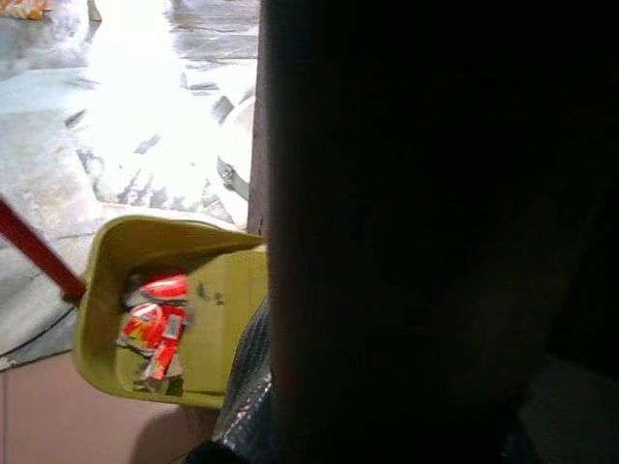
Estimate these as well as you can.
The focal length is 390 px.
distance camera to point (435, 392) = 6 centimetres
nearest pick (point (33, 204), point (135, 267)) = Point (135, 267)
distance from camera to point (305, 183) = 5 centimetres
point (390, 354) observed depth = 6 centimetres
